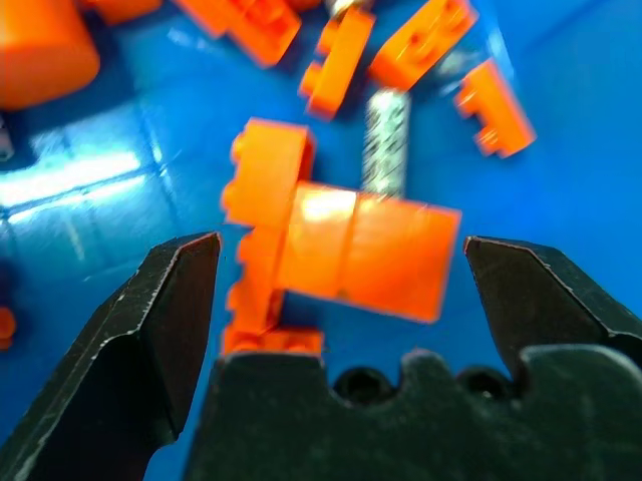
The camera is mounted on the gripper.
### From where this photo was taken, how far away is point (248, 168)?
~11.6 centimeters

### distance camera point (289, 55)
~13.6 centimeters

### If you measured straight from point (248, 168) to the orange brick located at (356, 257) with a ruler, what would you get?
~4.1 centimeters

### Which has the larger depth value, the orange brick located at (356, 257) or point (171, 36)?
Point (171, 36)

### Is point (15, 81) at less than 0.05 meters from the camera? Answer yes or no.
No

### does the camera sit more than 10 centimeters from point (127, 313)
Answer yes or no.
No

